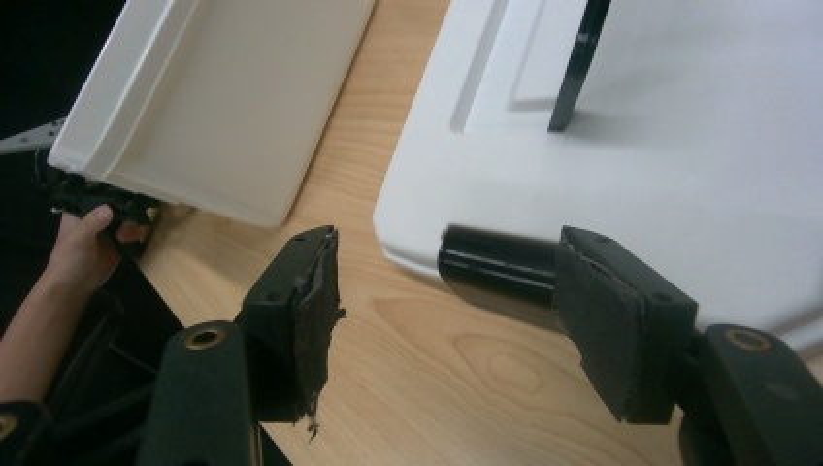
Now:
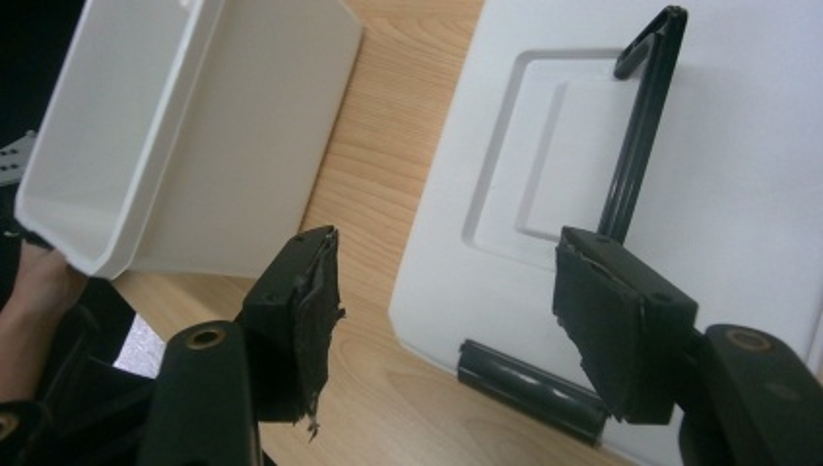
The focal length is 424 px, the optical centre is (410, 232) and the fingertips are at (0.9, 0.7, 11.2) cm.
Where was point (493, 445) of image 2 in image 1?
[484, 361]
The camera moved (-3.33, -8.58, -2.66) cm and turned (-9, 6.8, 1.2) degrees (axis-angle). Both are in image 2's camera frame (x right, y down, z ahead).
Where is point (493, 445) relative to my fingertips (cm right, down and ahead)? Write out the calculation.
Same point in image 1: (484, 361)
Lens distortion: small
Corrected for the turn = (484, 361) rotated by (9, -6.8, -1.2) degrees = (433, 289)
Disparity in y = 289 − 445 = -156 px
Pixels from centre = 289 − 232 = 57 px
Depth = (focal length × move down − pixels from centre × move ahead) / disparity = (424 × (-8.58) − 57 × (-2.66)) / (-156) = (-3637.92 − (-151.62)) / (-156) = -3486.3 / (-156) = 22.3 cm
Right of the camera = (x − centre x) × depth / focal length = (493 − 410) × 22.3 / 424 = 4.4 cm
Down from the camera = (y − centre y) × depth / focal length = (445 − 232) × 22.3 / 424 = 11.2 cm
From the fingertips = (right, down, depth) − fingertips = (4.4, 11.2, 22.3) − (0.9, 0.7, 11.2) = (3.5, 10.5, 11.1) cm
Between the fingers? no
